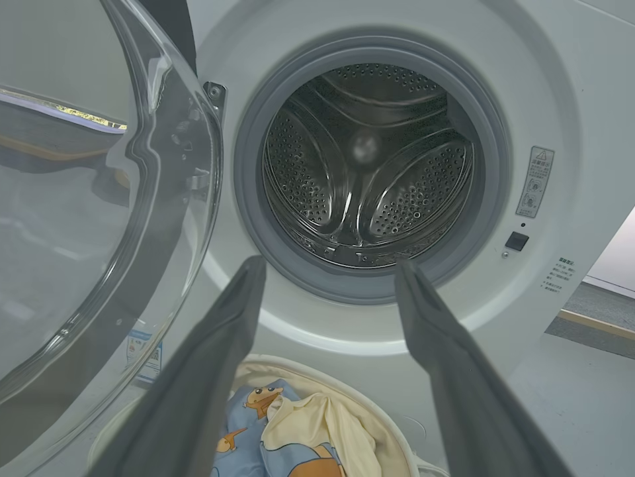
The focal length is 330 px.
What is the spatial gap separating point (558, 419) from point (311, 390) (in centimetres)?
74.9

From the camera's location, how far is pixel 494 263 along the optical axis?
41.4 centimetres

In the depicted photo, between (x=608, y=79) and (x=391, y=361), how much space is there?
430 mm

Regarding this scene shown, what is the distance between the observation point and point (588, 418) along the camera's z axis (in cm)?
82.5

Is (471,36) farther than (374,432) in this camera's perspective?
No

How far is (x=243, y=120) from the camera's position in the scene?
0.376m

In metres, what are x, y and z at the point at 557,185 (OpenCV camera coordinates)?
(0.274, -0.060, 0.353)

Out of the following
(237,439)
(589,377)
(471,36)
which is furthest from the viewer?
(589,377)

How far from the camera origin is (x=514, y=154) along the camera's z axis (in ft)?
1.153

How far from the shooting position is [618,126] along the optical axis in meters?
0.306

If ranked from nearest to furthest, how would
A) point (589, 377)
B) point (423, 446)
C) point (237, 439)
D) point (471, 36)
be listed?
point (471, 36)
point (237, 439)
point (423, 446)
point (589, 377)

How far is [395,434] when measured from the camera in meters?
0.432

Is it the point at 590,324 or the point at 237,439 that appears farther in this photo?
the point at 590,324

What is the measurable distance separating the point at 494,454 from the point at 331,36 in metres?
0.368

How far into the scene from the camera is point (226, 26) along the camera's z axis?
332mm

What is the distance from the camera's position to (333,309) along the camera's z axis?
0.489 meters

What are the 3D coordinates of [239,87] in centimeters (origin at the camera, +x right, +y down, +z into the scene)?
(-8.8, -16.8, 36.5)

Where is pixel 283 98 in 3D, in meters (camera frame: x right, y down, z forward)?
(-0.038, -0.154, 0.359)

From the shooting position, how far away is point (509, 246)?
0.400 m

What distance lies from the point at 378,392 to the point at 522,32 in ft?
1.677

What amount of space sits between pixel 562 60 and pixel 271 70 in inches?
11.53

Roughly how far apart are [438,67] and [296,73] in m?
0.149

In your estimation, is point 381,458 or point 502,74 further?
point 381,458
